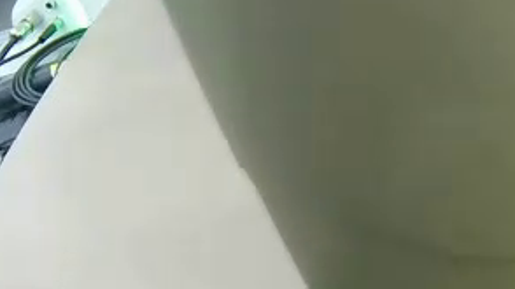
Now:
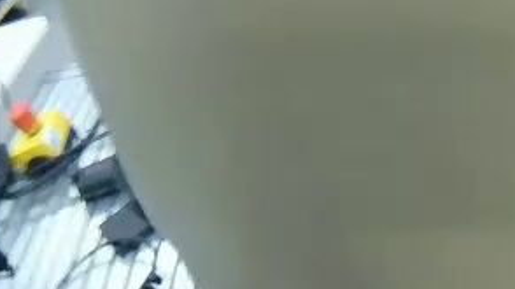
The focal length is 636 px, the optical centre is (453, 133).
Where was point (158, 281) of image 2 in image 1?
hidden
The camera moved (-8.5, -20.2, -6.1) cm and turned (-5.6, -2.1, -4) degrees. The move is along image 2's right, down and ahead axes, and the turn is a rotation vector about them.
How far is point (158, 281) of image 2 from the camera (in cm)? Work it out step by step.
Same point in image 1: hidden, so can't triangulate
Depth by eye ≈ 58.5 cm
